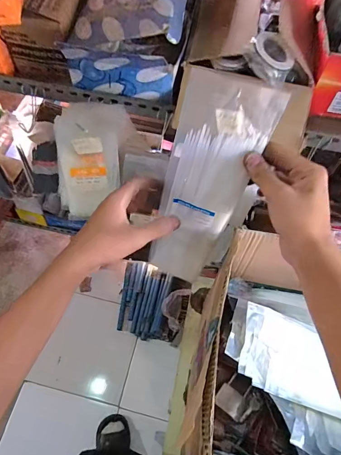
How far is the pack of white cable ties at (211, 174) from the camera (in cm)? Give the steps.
Opposite edges: (242, 76), (183, 280)
Real span: about 29.5 cm
Apparent span = sqrt((242 - 183)^2 + (280 - 76)^2) = 212 px
Focal length: about 340 px
Depth = focal length * real span / apparent span = 340 * 29.5 / 212 = 47.3 cm
